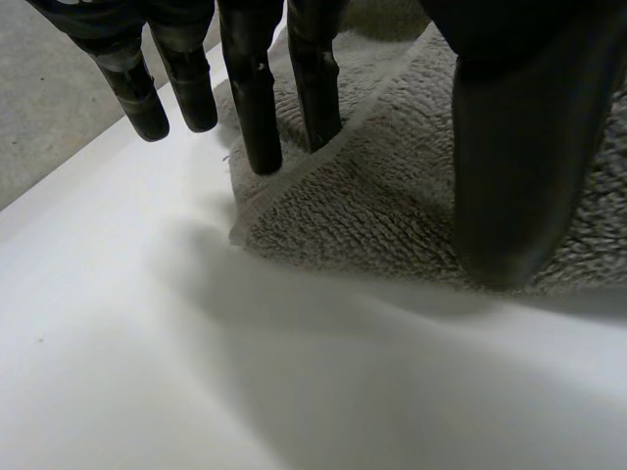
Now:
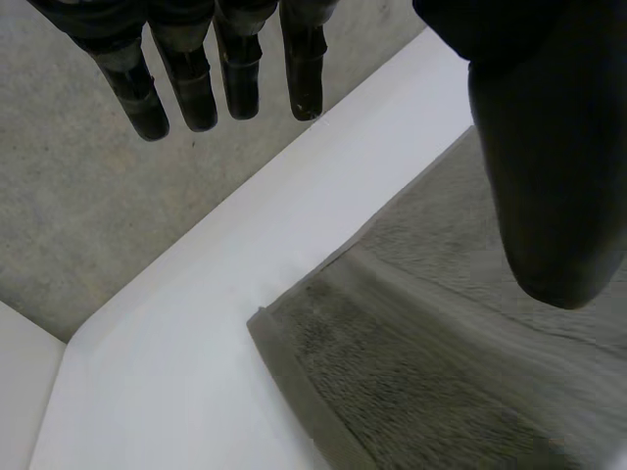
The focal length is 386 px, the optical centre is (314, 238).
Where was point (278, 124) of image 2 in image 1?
[77, 112]
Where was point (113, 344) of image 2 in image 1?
out of view
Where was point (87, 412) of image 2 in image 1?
out of view
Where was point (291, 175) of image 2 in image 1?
[83, 177]
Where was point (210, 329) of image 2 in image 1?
out of view
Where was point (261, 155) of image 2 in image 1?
[54, 151]
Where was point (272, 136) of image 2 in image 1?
[70, 127]
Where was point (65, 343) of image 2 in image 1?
out of view
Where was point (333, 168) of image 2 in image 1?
[131, 167]
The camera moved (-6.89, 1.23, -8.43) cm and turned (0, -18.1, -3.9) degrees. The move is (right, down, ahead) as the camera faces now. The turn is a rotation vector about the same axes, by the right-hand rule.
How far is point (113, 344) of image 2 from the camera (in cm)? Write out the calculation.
Same point in image 1: out of view, so can't triangulate
Estimated depth: about 47.5 cm
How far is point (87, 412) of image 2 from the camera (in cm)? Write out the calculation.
Same point in image 1: out of view, so can't triangulate
Estimated depth: about 38.6 cm
